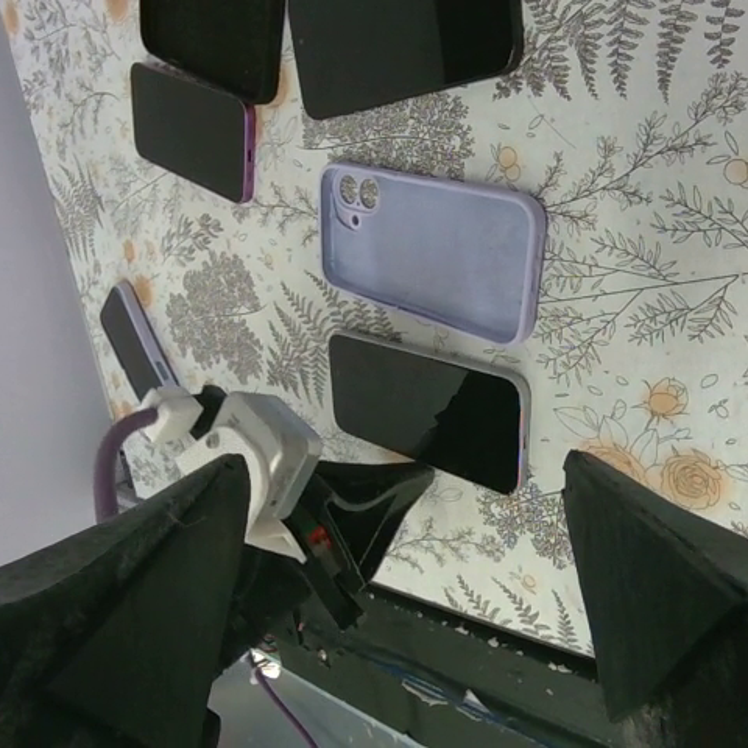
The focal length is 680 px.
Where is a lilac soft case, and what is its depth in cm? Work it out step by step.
Location: (432, 242)
Endpoints: (417, 315), (439, 179)
Apparent size = sqrt((439 - 417)^2 + (315 - 179)^2) = 138 px
Actual size ≈ 7.6 cm
Depth = focal length * actual size / apparent size = 680 * 7.6 / 138 = 37.4 cm
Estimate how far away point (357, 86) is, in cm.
36.0
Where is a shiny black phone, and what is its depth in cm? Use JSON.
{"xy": [385, 50], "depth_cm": 34.1}
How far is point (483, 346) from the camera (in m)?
0.36
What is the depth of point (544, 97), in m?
0.30
